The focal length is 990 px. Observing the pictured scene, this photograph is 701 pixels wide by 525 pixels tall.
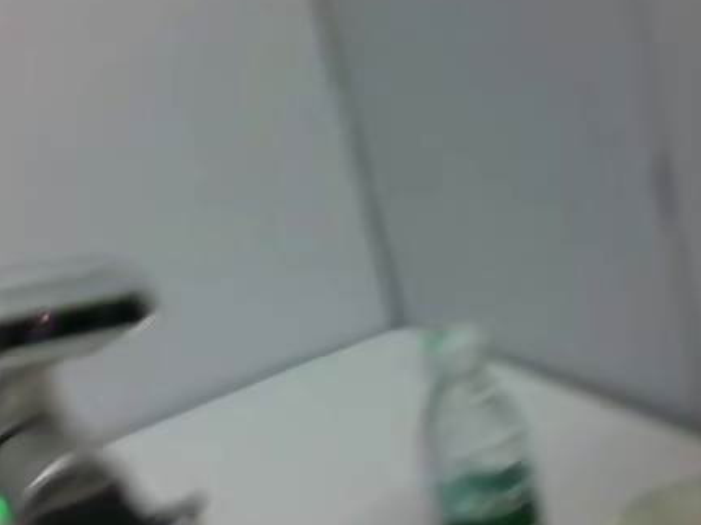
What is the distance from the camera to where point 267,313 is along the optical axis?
39.43 inches

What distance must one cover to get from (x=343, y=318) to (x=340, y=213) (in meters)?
0.112

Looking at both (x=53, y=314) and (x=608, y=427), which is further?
(x=608, y=427)

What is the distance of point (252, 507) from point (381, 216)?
1.179 ft

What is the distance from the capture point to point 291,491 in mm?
776

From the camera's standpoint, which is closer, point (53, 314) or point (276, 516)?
point (53, 314)

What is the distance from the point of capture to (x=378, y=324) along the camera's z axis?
107.2cm

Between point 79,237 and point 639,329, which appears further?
point 79,237

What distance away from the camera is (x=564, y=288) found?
813 millimetres

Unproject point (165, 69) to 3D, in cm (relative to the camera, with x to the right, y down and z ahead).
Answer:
(-17.0, -17.8, 90.7)

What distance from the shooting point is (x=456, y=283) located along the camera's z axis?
3.101 feet

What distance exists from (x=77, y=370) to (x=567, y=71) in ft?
1.673

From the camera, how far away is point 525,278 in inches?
33.49

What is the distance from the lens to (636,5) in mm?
634

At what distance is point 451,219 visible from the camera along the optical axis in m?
0.911

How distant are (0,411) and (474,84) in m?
0.471

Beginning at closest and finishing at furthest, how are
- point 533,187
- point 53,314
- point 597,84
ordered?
point 53,314, point 597,84, point 533,187

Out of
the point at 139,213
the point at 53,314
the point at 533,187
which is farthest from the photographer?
the point at 139,213

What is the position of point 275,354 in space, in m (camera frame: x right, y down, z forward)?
(-0.077, 0.093, 1.014)

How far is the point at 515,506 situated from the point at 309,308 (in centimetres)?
50.1

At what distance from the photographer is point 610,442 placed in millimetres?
749

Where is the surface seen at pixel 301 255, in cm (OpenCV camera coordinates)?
(-5.0, -0.7, 101.2)

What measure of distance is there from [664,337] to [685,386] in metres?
0.039
